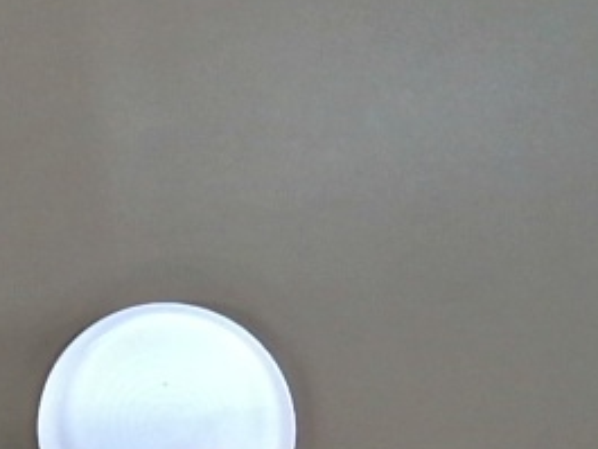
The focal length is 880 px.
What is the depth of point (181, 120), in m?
0.618
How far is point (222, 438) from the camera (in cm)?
63.5
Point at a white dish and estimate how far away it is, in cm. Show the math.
Pixel: (168, 389)
Edges: (39, 428), (294, 428)
Apparent size = 294 - 39 = 255 px
True size ≈ 18.3 cm
Depth = focal length · true size / apparent size = 880 · 18.3 / 255 = 63.2 cm
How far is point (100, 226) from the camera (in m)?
0.628
